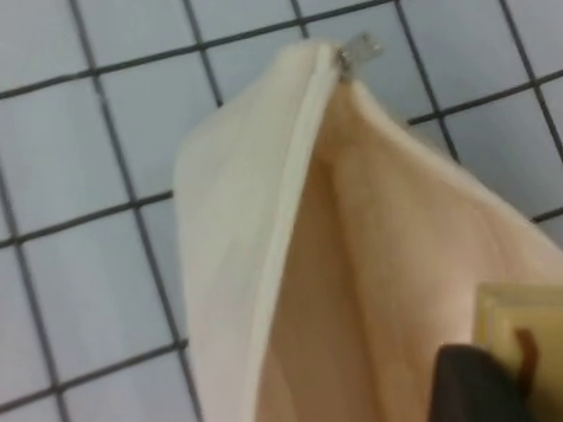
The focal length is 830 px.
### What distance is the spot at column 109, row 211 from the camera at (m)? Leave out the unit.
0.294

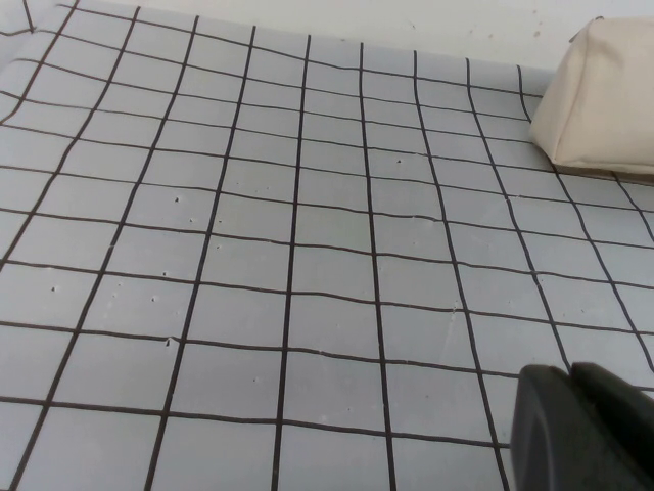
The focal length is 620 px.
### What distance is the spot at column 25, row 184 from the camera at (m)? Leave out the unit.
0.429

